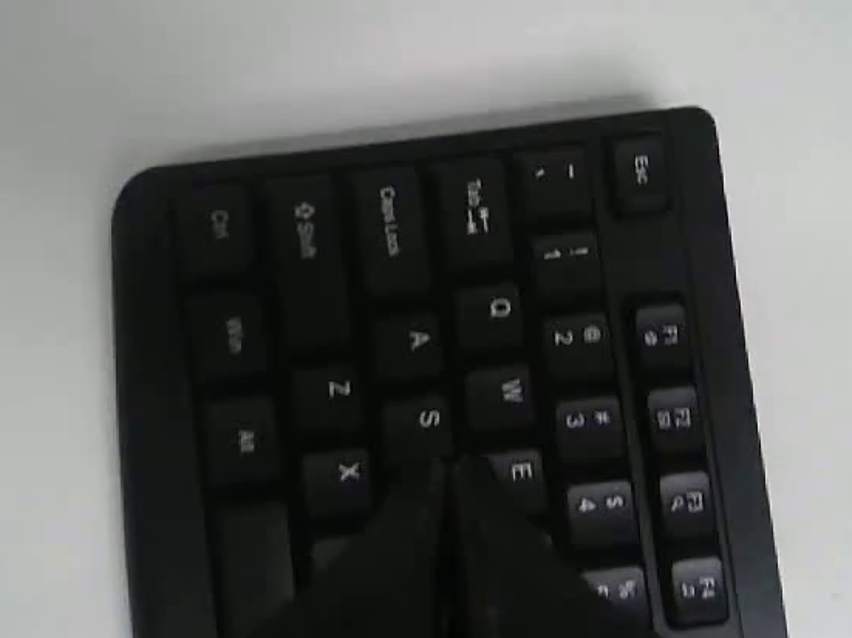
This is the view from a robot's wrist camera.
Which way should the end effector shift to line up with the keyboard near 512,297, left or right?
right
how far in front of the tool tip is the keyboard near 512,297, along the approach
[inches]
2.4
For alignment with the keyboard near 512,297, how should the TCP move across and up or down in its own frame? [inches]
right by 0.6, up by 0.9
